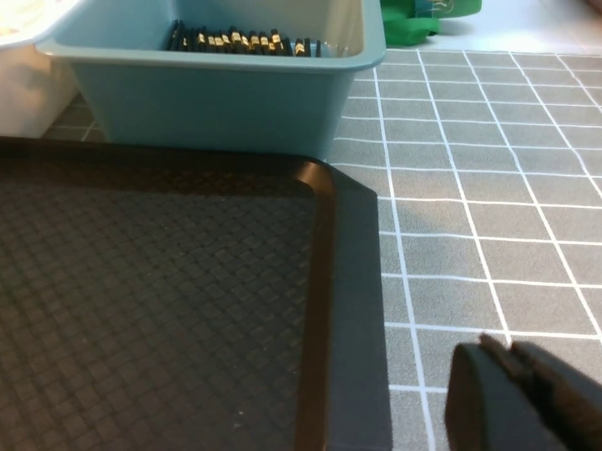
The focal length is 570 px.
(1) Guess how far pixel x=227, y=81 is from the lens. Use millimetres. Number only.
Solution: 360
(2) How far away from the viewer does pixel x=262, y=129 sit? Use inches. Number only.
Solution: 15.4
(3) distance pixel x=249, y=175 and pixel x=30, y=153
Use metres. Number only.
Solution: 0.161
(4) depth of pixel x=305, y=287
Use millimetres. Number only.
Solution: 315
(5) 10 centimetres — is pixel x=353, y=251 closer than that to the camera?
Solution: No.
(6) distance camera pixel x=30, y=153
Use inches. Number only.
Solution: 16.1
